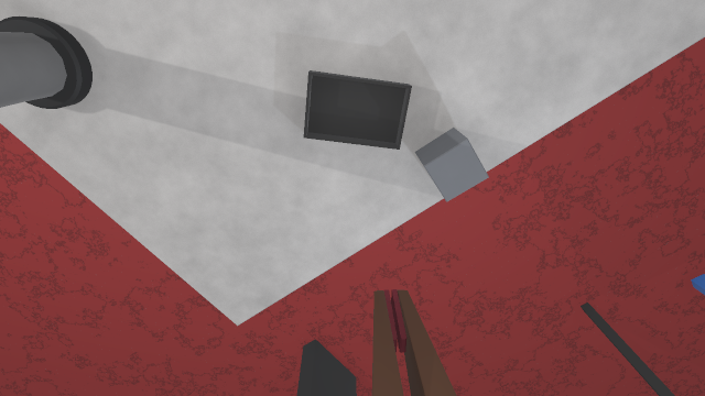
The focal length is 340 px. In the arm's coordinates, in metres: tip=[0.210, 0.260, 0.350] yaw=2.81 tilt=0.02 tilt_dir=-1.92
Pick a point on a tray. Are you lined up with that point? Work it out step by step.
Tray: pixel (356, 110)
Spot straight below the gripper: (356, 111)
Gap right in the picture ≈ 0.000 m
Gap up in the picture ≈ 0.001 m
Picture right, in the arm's axes = (cos(yaw), sin(yaw)) = (cos(2.81), sin(2.81)) = (-0.946, 0.326)
Picture up, in the arm's axes = (-sin(yaw), cos(yaw)) = (-0.326, -0.946)
Move = gap right · picture right + gap up · picture up = 0.000 · (-0.946, 0.326) + 0.001 · (-0.326, -0.946) = (0.000, -0.001) m
Target = tip + move = (0.210, 0.260) + (0.000, -0.001) = (0.210, 0.259) m
Length of the move = √(0.000² + (-0.001)²) = 0.001 m
Lined up (within 0.02 m)? 0.001 < 0.02, so yes
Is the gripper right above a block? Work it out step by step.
Block: pixel (452, 164)
Spot straight below the gripper: (356, 111)
Gap right in the picture ≈ 0.102 m
Gap up in the picture ≈ -0.048 m
Picture right, in the arm's axes = (cos(yaw), sin(yaw)) = (cos(2.81), sin(2.81)) = (-0.946, 0.326)
Picture up, in the arm's axes = (-sin(yaw), cos(yaw)) = (-0.326, -0.946)
Move = gap right · picture right + gap up · picture up = 0.102 · (-0.946, 0.326) + (-0.048) · (-0.326, -0.946) = (-0.081, 0.079) m
Target = tip + move = (0.210, 0.260) + (-0.081, 0.079) = (0.129, 0.339) m
Length of the move = √((-0.081)² + 0.079²) = 0.113 m
Lined up (within 0.02 m)? 0.113 ≥ 0.02, so no
